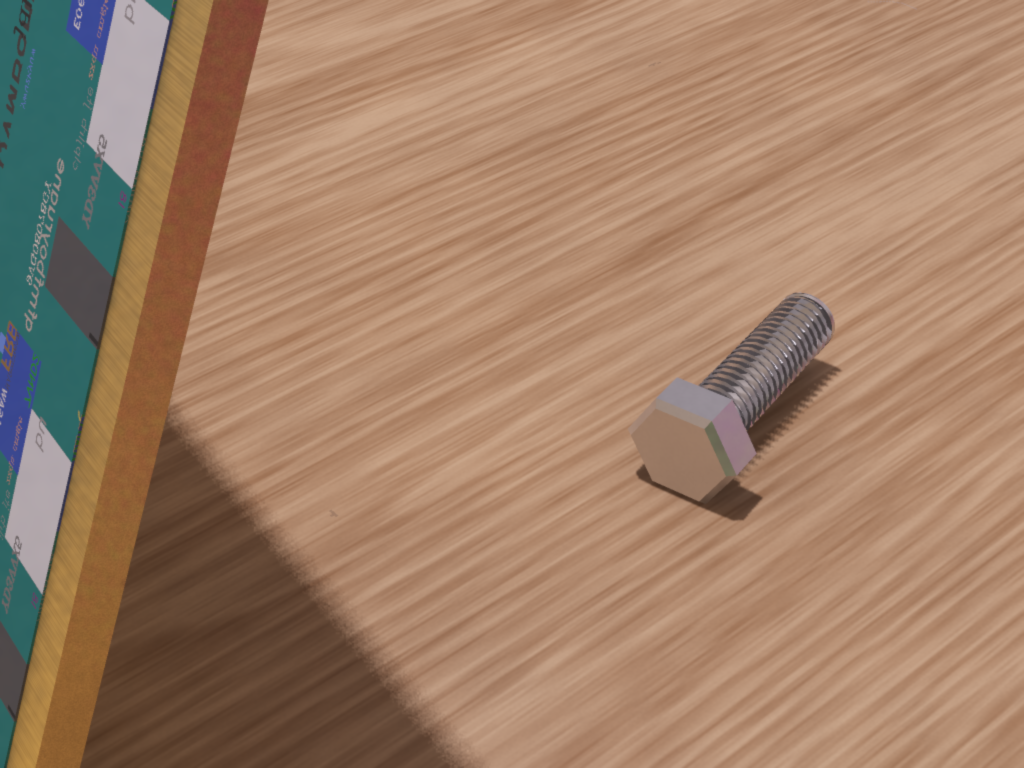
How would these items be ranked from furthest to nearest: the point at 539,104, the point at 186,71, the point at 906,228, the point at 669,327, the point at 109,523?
the point at 539,104 > the point at 906,228 > the point at 669,327 > the point at 109,523 > the point at 186,71

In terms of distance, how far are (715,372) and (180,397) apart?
13.4 centimetres

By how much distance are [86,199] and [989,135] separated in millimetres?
341

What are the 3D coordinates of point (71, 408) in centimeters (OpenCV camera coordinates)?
(-6.6, 0.4, 24.6)

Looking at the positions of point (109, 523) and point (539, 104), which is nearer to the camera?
point (109, 523)

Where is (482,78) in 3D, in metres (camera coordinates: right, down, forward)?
(-0.010, -0.101, 0.539)

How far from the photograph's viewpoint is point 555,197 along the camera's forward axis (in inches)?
18.93

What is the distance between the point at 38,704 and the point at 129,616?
3.62 inches

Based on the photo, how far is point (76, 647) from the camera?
0.254m

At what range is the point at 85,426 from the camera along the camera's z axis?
244 mm

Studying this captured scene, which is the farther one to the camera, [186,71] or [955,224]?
[955,224]

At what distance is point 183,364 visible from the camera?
0.422 metres

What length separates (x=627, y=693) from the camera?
1.092 feet

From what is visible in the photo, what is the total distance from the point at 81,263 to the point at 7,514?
0.163 feet

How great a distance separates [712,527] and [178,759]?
0.128 metres

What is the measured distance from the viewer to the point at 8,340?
0.263m

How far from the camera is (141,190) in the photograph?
22.7 centimetres

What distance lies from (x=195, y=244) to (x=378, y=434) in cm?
17.4

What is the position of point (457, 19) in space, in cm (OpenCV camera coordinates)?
(-1.9, -12.8, 57.3)

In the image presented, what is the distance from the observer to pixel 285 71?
0.546 m

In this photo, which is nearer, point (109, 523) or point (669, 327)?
point (109, 523)

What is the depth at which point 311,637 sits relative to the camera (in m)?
0.347

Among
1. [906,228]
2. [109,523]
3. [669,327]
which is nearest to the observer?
[109,523]
